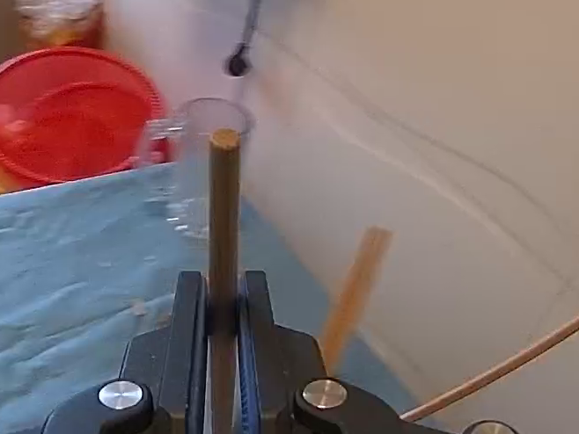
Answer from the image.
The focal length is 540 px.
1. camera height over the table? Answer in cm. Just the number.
45.1
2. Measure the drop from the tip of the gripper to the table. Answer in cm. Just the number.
34.9
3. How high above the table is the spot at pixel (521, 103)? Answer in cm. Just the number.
27.4
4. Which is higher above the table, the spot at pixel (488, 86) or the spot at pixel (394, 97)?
spot at pixel (488, 86)
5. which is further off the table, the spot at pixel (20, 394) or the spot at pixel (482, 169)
spot at pixel (482, 169)
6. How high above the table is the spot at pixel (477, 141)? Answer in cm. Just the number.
21.0
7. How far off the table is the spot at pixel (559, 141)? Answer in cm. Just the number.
26.5
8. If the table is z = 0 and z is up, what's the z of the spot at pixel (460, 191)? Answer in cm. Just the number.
14.9
